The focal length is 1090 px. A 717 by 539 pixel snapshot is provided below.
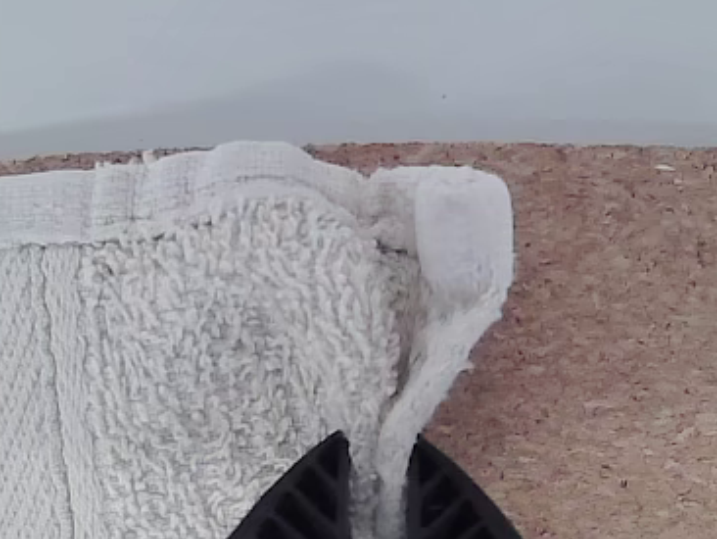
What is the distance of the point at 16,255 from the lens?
0.430 ft

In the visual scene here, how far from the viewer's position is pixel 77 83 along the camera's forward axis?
0.138 meters

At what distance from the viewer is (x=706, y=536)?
0.124 meters

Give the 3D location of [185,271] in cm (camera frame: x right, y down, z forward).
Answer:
(-2.1, 0.0, 12.9)

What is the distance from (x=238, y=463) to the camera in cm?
12.8

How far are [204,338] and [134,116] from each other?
3.1 cm

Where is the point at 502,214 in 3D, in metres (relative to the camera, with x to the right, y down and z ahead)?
(0.017, -0.006, 0.126)

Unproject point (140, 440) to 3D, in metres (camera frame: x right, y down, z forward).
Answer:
(-0.027, 0.021, 0.128)

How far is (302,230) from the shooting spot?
127mm

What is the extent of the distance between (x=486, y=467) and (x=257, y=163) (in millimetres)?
45

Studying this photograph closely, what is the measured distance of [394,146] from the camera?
13.3 cm

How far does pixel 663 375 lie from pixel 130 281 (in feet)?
0.216

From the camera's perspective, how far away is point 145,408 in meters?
0.129

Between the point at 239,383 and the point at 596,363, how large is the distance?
0.140 ft

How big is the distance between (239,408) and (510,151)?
4.5 centimetres

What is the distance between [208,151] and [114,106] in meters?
0.017

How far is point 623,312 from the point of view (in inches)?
5.05

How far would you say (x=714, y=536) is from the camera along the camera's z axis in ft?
0.405
